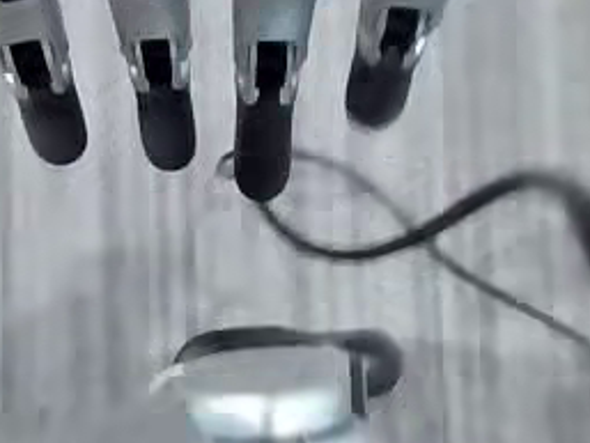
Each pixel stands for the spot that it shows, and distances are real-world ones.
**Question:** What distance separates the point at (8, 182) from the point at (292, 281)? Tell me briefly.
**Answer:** Roughly 249 mm in a straight line.

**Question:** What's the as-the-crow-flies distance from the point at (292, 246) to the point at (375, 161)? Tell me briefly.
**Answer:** Close to 95 mm.

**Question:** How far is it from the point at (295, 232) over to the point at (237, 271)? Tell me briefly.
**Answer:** Best guess: 57 mm.

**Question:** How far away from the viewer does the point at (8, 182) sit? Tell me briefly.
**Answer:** 567 mm or so.

